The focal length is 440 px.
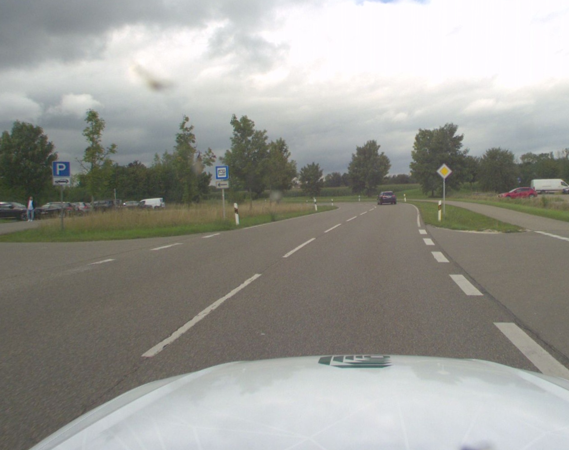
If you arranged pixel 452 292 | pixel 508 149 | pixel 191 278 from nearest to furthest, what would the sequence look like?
1. pixel 452 292
2. pixel 191 278
3. pixel 508 149

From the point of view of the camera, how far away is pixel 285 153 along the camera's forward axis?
160 ft

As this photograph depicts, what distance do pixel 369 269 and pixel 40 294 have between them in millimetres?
5259

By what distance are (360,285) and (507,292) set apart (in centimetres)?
219

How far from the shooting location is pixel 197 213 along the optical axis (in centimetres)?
2523

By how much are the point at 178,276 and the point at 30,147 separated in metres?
55.4

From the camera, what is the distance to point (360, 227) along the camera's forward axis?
17.6m

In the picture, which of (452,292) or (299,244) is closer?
(452,292)

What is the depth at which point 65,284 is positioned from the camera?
7.73m

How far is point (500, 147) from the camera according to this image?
2811 inches

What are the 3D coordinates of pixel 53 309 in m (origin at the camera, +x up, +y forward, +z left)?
(-1.03, 6.17, 2.84)

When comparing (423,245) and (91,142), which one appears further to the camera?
(91,142)

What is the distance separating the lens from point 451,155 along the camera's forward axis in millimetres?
61125

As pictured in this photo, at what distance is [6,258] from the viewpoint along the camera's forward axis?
11.5 metres

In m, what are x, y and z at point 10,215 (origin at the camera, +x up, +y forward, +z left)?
(0.87, 37.70, 20.76)

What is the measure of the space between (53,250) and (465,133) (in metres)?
61.1

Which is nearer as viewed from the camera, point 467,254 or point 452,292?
point 452,292

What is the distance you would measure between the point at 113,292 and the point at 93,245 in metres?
7.97

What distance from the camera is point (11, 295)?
7.05 m

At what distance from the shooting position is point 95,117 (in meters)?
22.8

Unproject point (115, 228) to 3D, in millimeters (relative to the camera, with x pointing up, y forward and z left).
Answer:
(-49, 19051, 6607)

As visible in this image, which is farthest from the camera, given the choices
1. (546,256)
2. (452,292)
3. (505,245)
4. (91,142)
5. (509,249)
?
(91,142)

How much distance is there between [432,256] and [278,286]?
434cm
